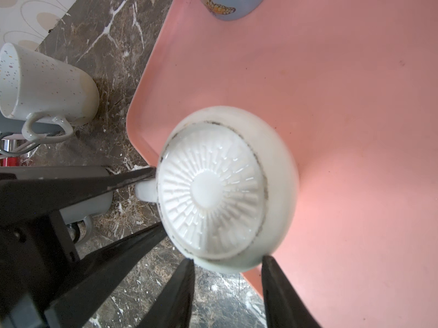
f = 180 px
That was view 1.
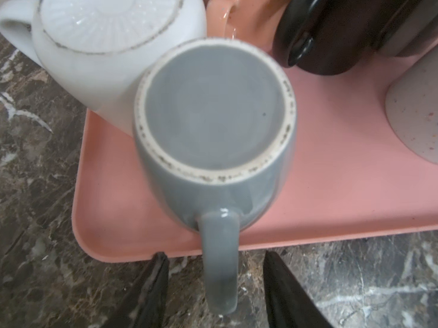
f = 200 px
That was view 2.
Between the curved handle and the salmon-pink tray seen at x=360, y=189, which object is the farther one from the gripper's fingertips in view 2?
salmon-pink tray
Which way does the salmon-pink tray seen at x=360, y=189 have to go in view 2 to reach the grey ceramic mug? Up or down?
up
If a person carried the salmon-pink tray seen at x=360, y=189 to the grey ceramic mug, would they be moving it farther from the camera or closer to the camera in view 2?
closer
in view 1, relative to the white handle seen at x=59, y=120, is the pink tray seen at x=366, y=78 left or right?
right
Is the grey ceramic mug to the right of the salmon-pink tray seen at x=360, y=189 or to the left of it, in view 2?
left
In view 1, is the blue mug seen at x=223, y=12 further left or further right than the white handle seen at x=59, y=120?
right
